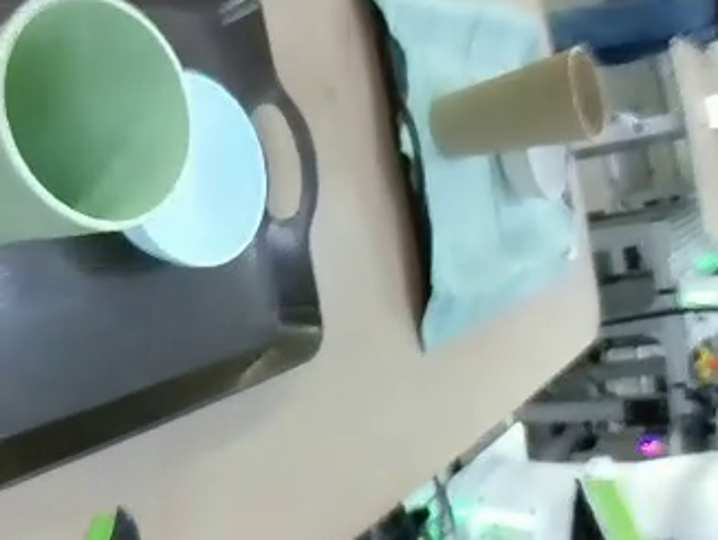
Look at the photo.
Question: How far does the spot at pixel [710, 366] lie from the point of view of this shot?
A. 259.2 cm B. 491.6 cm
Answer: A

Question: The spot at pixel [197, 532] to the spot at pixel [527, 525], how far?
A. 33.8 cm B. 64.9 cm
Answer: B

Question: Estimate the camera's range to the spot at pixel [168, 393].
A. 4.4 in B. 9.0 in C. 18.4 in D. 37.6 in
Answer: C

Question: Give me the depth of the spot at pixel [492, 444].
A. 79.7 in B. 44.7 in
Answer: B

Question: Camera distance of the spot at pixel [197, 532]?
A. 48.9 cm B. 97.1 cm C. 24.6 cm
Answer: A

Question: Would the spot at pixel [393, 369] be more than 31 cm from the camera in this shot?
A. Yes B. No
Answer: A

